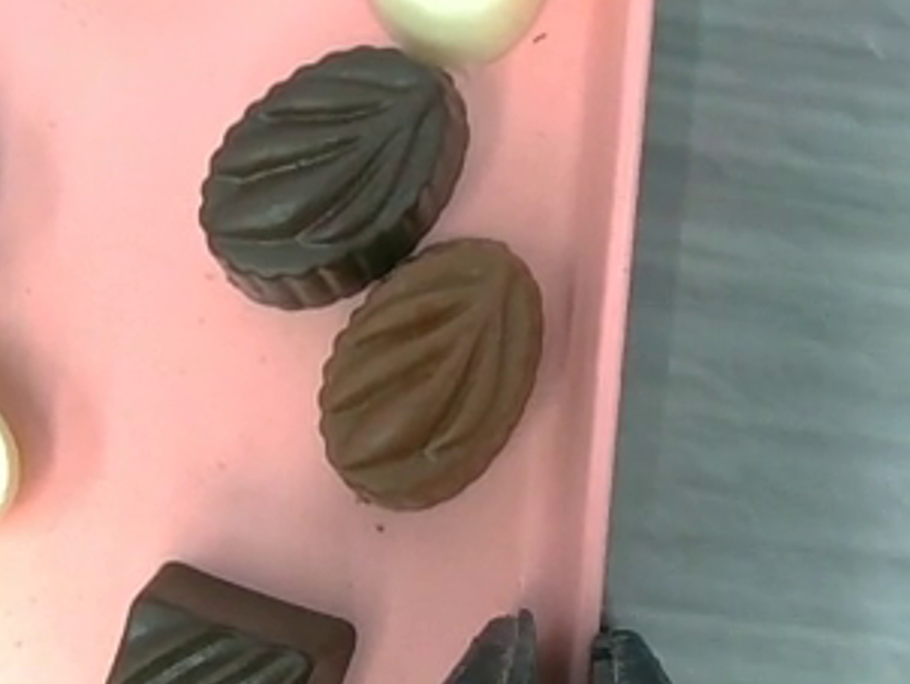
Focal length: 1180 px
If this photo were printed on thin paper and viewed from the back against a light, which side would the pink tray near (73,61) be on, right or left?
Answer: right
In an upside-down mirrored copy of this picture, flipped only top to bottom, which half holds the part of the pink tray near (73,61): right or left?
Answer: left
